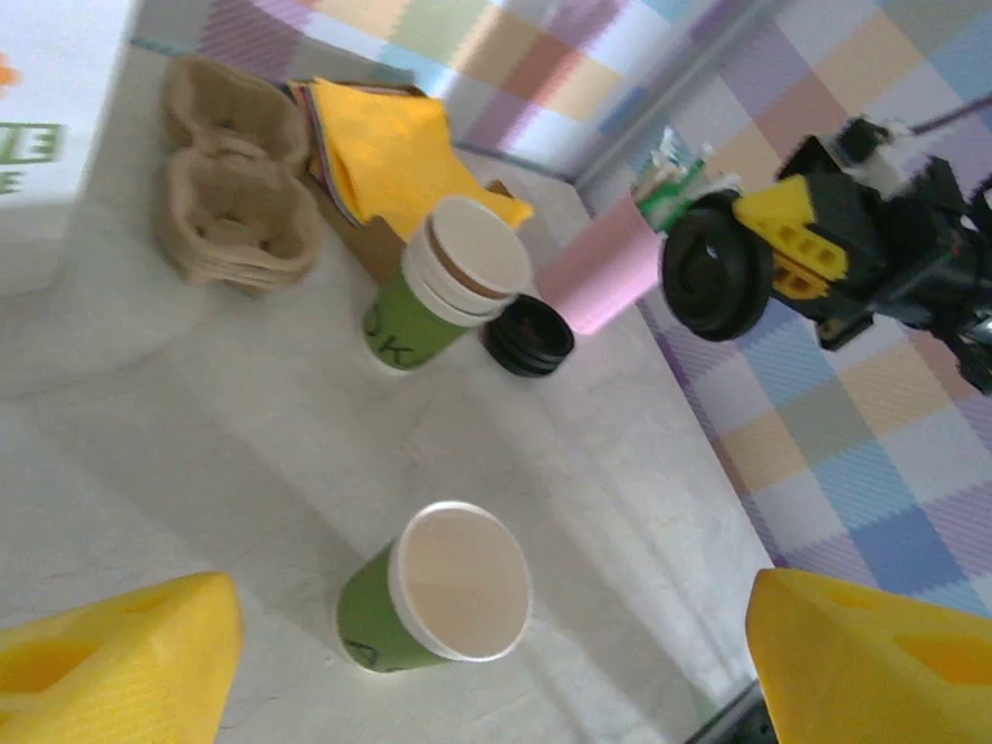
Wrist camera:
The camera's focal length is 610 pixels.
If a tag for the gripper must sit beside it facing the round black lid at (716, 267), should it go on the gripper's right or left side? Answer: right
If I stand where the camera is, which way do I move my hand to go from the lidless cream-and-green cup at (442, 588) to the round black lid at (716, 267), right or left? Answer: right
